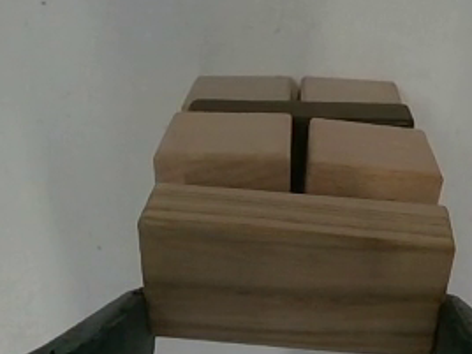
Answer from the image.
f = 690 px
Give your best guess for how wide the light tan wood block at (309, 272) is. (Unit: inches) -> Around 1.3 inches, I'd say.
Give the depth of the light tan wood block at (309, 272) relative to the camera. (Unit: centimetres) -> I'd say 13.8 centimetres.
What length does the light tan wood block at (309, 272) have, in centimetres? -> Roughly 6.1 centimetres.
